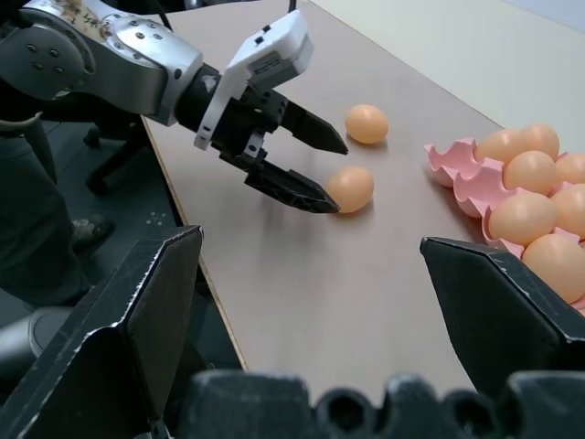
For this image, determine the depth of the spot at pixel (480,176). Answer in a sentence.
It's 0.33 m away.
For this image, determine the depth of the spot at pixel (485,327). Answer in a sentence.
It's 0.07 m away.
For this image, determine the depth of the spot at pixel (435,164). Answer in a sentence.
It's 0.35 m away.
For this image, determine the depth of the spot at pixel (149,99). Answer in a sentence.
It's 0.25 m away.
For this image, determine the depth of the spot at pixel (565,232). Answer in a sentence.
It's 0.27 m away.
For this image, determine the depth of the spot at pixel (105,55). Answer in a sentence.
It's 0.22 m away.
